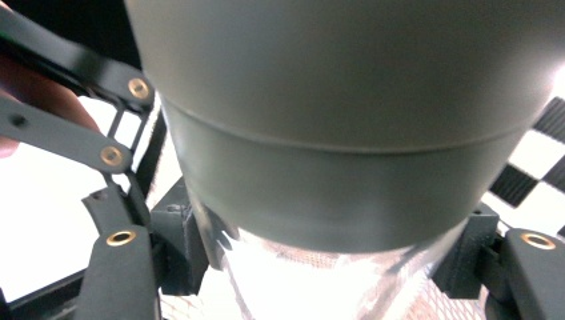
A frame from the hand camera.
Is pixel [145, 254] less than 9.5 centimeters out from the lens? yes
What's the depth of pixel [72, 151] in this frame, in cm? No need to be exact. Roughly 8 centimeters from the viewpoint.
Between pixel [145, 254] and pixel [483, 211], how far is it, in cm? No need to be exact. They're about 8 centimeters apart.
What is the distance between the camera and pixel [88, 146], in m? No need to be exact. Roughly 0.08 meters.
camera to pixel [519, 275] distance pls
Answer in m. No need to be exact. Roughly 0.06 meters.
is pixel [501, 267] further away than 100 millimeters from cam no
